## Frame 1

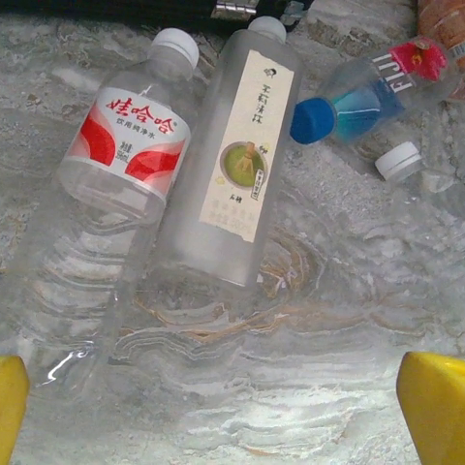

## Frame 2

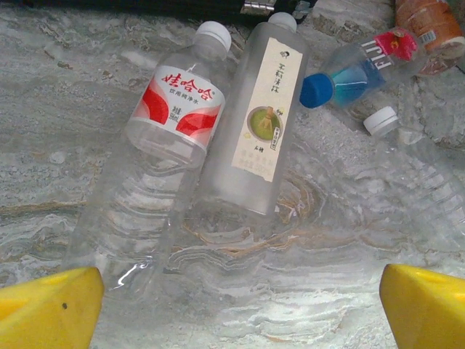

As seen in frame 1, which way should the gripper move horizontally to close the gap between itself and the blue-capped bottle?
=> Right.
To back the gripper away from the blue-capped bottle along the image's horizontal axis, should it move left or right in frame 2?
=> Left.
